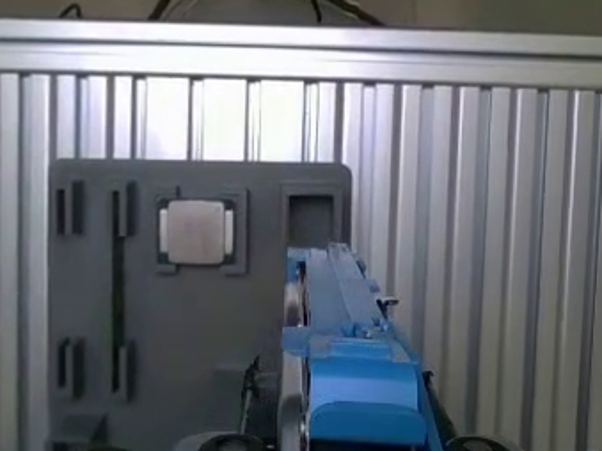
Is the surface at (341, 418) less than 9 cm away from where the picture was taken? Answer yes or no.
No
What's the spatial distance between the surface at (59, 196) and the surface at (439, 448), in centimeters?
38.3 cm
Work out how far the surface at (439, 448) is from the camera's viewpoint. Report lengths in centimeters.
11.8 cm
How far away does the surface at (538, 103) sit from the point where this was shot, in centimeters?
48.5 cm
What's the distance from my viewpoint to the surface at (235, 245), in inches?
18.4 in
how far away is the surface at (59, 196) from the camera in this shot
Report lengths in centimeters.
45.2 cm
